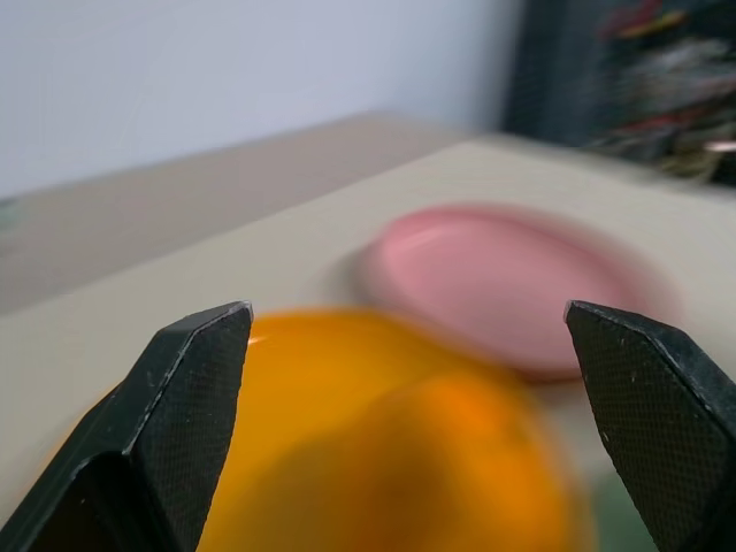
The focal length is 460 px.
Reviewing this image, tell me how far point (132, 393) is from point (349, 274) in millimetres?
261

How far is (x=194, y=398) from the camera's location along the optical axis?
71mm

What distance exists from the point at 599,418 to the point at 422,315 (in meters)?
0.175

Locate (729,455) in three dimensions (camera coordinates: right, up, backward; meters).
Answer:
(0.047, -0.023, -0.058)

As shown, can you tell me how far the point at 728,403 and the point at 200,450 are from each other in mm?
78

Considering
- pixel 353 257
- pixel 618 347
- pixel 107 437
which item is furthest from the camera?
pixel 353 257

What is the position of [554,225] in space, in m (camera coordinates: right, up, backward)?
(0.167, 0.047, -0.403)

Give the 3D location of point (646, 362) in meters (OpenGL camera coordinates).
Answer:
(0.046, -0.014, -0.073)

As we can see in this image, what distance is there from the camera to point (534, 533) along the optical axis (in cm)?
15.6

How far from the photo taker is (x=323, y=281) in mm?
313

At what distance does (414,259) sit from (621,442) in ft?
0.831

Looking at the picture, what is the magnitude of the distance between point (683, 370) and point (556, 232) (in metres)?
0.333

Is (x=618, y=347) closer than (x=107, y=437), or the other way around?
(x=107, y=437)

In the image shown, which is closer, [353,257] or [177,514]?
[177,514]

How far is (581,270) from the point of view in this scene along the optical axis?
334 mm

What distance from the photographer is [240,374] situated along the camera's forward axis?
94 millimetres

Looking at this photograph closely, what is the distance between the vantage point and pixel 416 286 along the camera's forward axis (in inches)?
11.68

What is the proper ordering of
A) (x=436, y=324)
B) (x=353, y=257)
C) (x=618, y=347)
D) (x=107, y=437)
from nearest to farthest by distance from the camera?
(x=107, y=437) < (x=618, y=347) < (x=436, y=324) < (x=353, y=257)

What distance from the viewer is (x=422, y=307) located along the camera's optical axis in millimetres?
273

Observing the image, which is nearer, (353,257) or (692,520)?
(692,520)

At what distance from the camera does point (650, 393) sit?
0.072 meters

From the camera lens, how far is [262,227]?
1.263 ft

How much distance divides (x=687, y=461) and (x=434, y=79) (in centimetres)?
91.0
